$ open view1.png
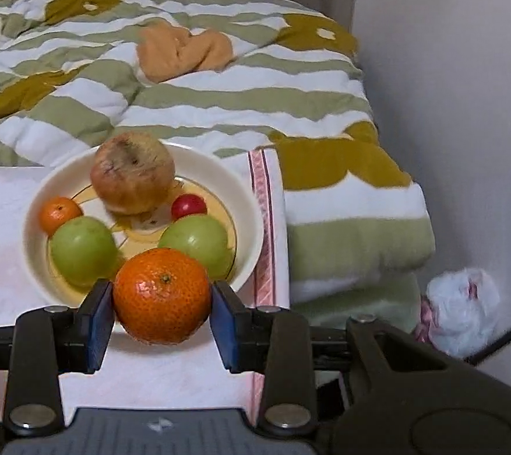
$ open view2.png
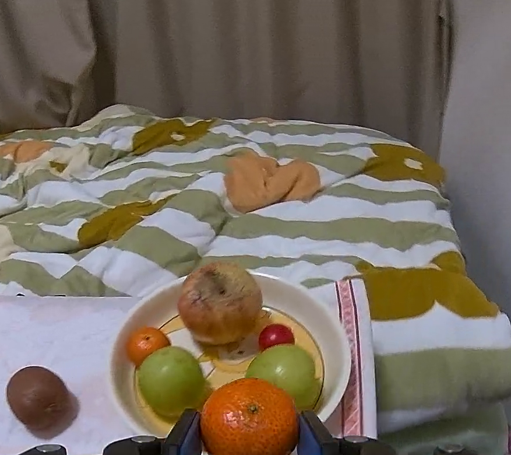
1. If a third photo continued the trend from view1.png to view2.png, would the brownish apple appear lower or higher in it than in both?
Lower
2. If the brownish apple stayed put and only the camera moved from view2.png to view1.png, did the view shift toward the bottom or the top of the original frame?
The bottom
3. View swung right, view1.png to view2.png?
No
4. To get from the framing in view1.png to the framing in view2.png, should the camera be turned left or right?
Left
